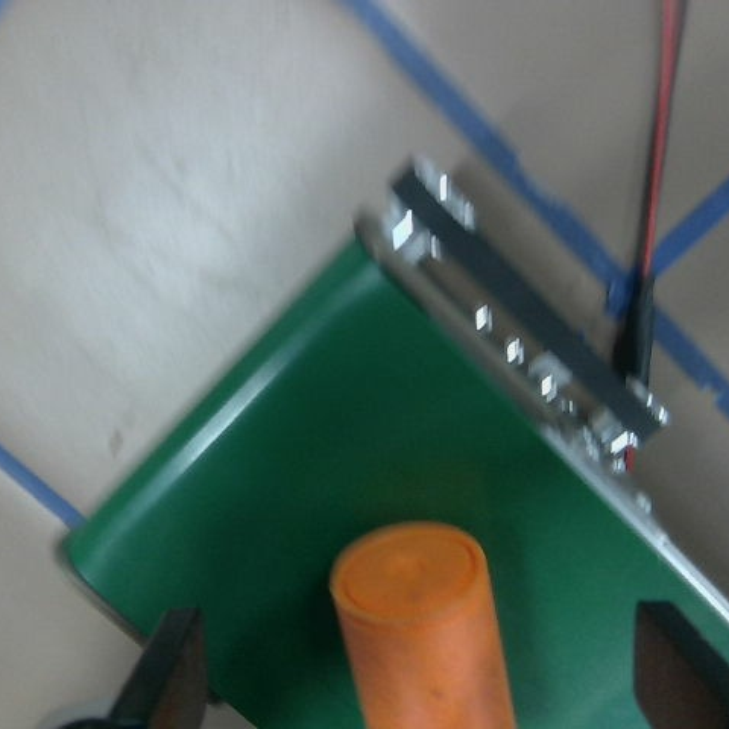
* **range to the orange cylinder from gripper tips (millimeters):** 47
